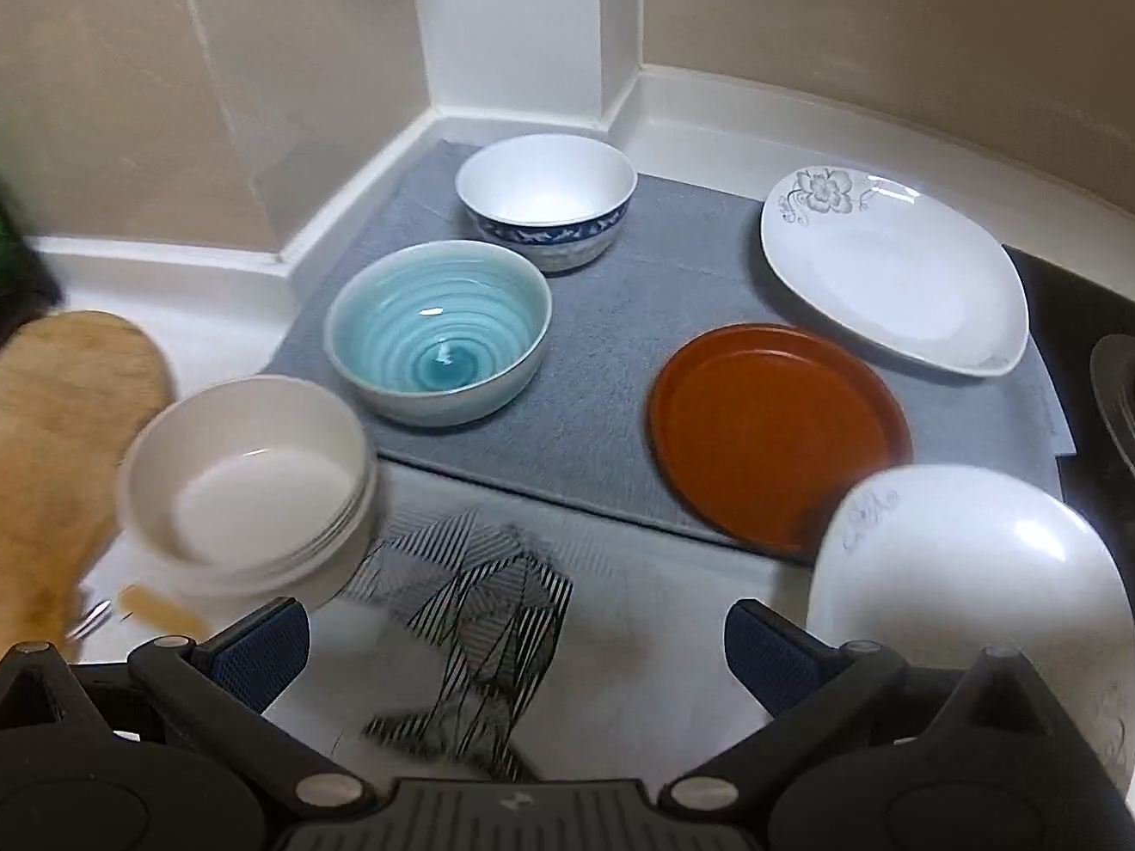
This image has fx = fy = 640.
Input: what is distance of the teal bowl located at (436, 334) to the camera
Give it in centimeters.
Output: 40.0
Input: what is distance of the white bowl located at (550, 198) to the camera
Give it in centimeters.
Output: 48.5
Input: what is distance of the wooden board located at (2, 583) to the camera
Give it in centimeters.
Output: 32.7
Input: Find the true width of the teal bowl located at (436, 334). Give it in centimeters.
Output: 12.9
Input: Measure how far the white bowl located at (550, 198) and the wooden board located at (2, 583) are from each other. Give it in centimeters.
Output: 50.8
